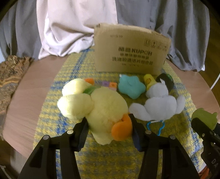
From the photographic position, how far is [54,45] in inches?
12.90

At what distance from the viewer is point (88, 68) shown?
1.020 feet

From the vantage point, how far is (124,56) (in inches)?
9.61

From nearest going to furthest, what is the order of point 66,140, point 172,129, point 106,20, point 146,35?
point 66,140
point 172,129
point 146,35
point 106,20

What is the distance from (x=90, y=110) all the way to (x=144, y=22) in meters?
0.518

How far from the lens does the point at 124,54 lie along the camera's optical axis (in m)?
0.238

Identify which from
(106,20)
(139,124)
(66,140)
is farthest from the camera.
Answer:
(106,20)

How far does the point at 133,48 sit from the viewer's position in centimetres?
22.2

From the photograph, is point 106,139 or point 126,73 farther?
point 126,73

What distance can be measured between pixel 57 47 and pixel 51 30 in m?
0.105

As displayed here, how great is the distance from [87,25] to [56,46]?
7.93 inches

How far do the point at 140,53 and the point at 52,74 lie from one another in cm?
34.2

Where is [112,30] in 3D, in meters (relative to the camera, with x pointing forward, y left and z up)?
(0.183, -0.007, 0.151)

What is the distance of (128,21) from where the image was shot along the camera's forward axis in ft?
1.272

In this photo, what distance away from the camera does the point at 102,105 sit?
91mm

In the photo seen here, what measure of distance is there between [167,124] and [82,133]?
20.2cm

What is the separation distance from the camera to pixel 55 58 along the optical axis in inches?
15.51

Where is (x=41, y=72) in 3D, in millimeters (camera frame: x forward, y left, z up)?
(317, 330, 88)

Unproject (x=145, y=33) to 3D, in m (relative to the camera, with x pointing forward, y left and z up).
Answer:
(0.183, -0.094, 0.150)

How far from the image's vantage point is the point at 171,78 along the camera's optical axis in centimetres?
21.1

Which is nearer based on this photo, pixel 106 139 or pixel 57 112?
pixel 106 139

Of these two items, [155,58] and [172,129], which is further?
[155,58]

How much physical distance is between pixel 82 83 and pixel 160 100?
6.11 inches
